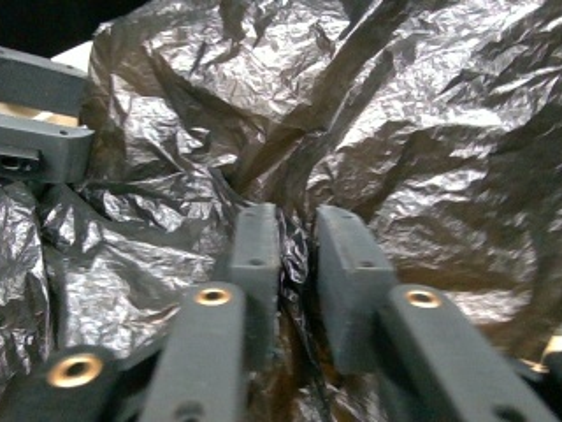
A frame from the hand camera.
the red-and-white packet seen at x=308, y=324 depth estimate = Not visible
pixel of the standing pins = Not visible
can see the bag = 1
